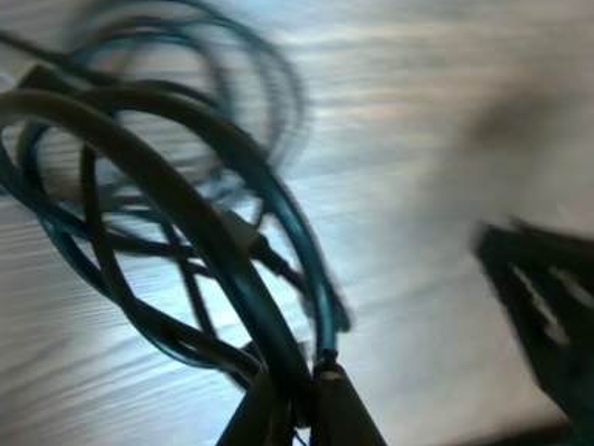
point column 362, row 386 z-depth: 15 inches.
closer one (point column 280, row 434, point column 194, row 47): Point column 280, row 434.
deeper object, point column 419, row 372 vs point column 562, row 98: Point column 419, row 372.
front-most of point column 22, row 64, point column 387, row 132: Point column 22, row 64.
